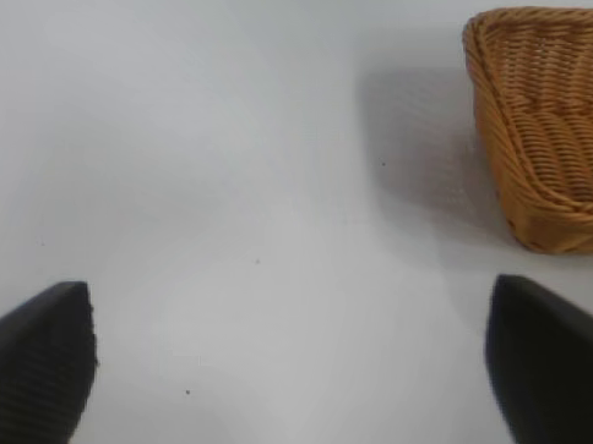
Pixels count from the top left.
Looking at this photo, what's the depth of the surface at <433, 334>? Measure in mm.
About 401 mm from the camera.

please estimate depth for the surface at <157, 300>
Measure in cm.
40.7 cm.

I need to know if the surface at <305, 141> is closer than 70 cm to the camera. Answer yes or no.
yes

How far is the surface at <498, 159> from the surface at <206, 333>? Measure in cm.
Around 21.8 cm, point to point.

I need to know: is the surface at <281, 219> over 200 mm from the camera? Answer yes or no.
yes

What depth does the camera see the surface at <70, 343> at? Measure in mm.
It's roughly 112 mm from the lens.

